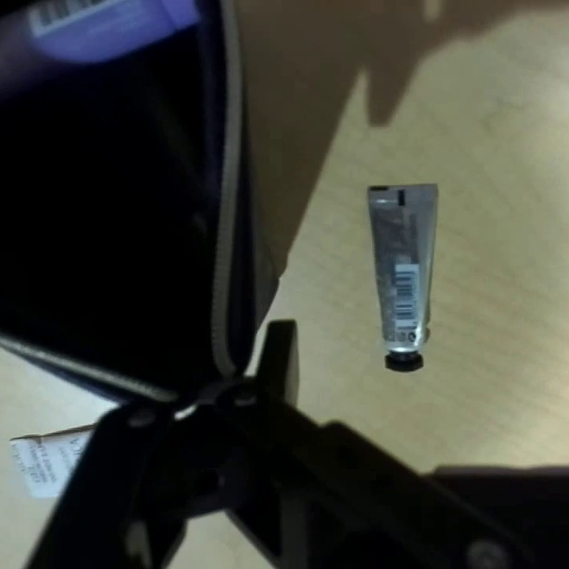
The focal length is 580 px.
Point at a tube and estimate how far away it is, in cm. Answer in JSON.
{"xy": [405, 269], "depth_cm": 24.6}
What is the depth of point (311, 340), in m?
0.266
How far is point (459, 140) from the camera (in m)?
0.239
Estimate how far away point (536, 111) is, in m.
0.237
